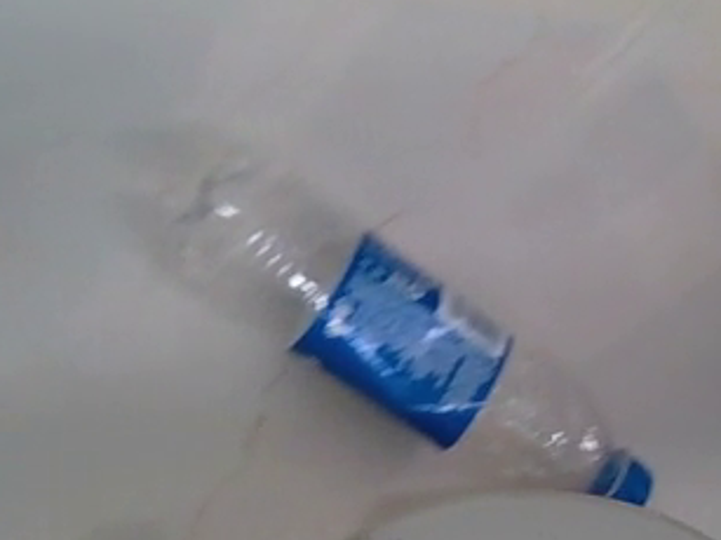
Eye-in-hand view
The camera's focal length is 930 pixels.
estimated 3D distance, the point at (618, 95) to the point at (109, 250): 35.5 centimetres
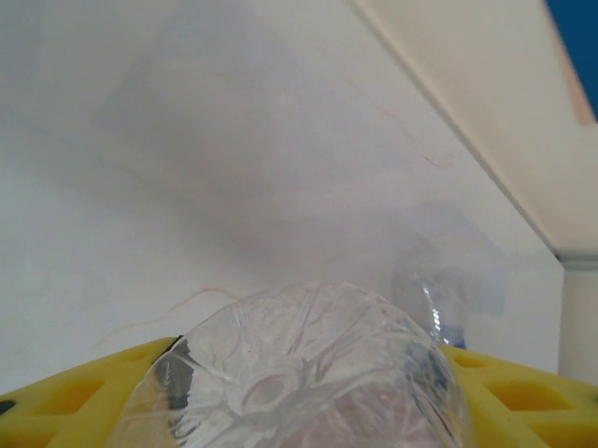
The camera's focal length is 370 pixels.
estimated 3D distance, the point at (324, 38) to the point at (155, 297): 25.4 centimetres
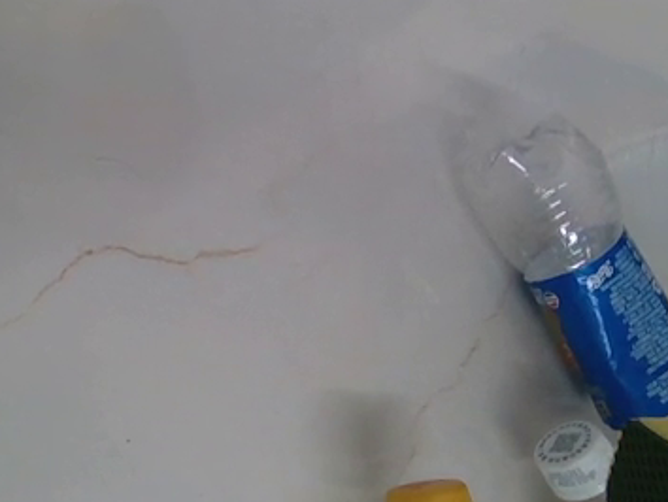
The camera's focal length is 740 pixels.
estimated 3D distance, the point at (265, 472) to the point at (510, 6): 31.2 centimetres
